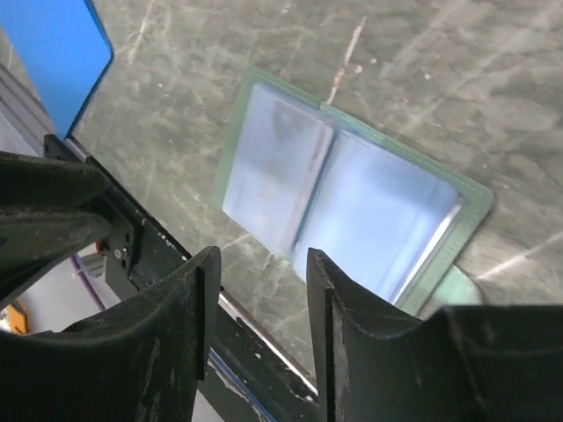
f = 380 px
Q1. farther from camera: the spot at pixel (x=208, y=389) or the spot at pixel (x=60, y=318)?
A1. The spot at pixel (x=60, y=318), by depth.

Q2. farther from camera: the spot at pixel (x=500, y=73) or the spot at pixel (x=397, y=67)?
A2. The spot at pixel (x=397, y=67), by depth.

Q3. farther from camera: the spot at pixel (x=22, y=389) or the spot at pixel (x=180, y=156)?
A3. The spot at pixel (x=180, y=156), by depth.

